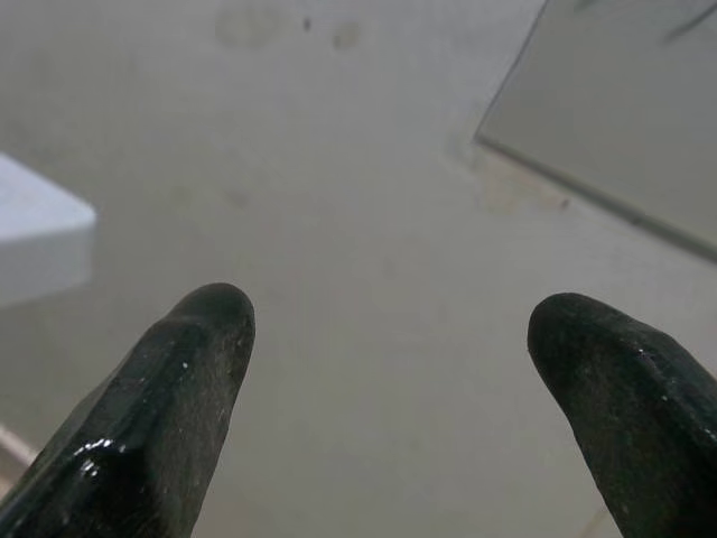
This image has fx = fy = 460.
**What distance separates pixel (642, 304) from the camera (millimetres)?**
365 mm

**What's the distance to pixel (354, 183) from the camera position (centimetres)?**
42.6 cm

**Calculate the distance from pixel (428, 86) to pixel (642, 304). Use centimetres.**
25.0 cm

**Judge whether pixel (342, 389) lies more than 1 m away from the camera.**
no

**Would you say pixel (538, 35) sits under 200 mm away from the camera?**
no

